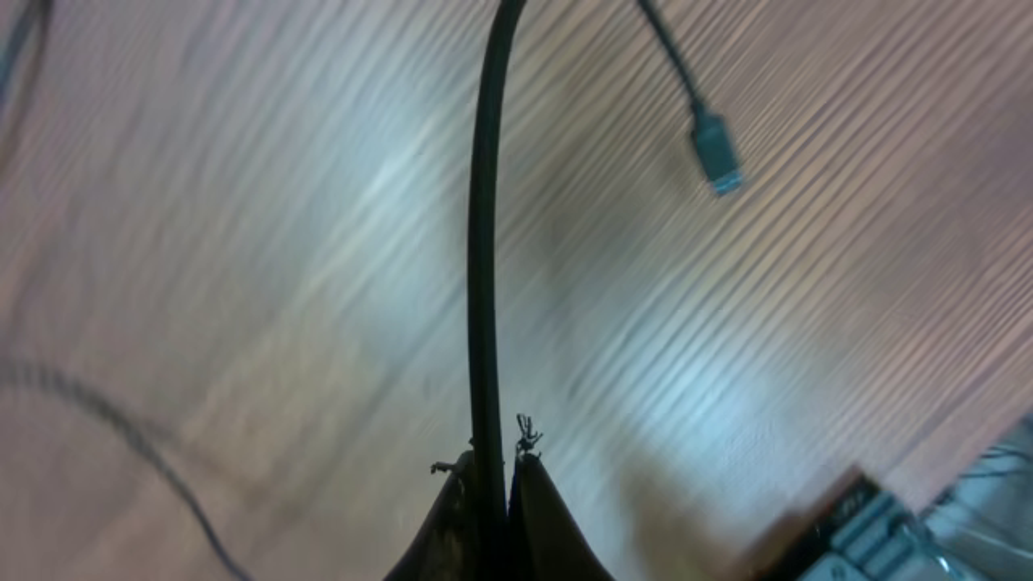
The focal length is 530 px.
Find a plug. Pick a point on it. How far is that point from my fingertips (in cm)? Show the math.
Where the fingertips would meet: pixel (510, 480), depth: about 9.5 cm
Plug: pixel (712, 137), depth: about 29.6 cm
Forward = object depth - fingertip depth = 29.6 - 9.5 = 20.1 cm
Right of the fingertips: about 11.4 cm
Down from the fingertips: about -12.0 cm
Straight-line distance = sqrt(forward^2 + right^2 + down^2) = sqrt(20.1^2 + 11.4^2 + (-12.0)^2) = 26.0 cm
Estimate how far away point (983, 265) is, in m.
0.323
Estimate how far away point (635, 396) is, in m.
0.327
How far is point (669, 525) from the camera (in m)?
0.350
